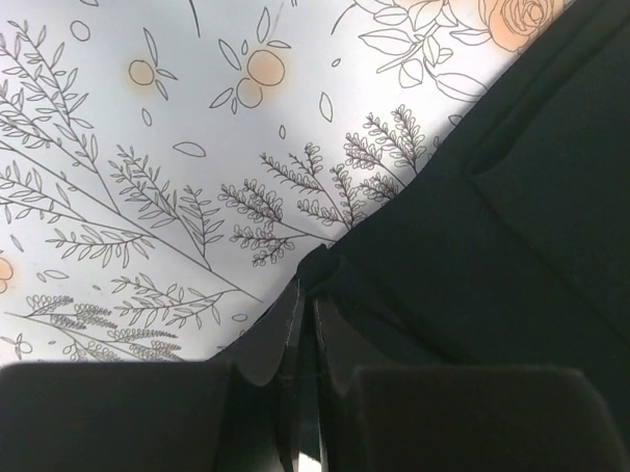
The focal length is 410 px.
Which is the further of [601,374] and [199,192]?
[601,374]

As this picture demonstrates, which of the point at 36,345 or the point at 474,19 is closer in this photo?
the point at 474,19

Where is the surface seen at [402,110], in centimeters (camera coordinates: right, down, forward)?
(3.1, -4.4, 14.5)

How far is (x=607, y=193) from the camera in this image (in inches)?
6.07

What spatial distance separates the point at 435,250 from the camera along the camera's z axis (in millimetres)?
158

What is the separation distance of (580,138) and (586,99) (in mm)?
13

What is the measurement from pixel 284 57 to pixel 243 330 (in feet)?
0.349

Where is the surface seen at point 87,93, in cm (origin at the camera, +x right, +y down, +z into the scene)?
(-7.8, -4.9, 13.9)

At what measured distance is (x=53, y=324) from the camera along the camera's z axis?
0.547 ft

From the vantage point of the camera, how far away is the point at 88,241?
156mm

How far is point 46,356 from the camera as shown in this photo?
17.2 centimetres

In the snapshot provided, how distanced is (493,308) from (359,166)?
82mm

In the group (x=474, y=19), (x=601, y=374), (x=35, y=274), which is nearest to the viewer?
(x=474, y=19)

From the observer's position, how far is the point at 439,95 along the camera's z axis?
0.143 meters

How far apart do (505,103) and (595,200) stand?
0.053 metres

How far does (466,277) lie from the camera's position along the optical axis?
16.3cm

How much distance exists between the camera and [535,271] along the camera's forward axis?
6.46 inches

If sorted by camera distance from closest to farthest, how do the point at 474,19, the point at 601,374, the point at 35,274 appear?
the point at 474,19
the point at 35,274
the point at 601,374

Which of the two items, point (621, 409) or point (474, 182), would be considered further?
point (621, 409)

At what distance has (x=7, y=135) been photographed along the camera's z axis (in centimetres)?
14.2

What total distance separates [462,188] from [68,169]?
0.475 ft

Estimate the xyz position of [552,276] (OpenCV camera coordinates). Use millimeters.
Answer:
(96, 16, 165)

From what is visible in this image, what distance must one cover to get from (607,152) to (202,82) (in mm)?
147
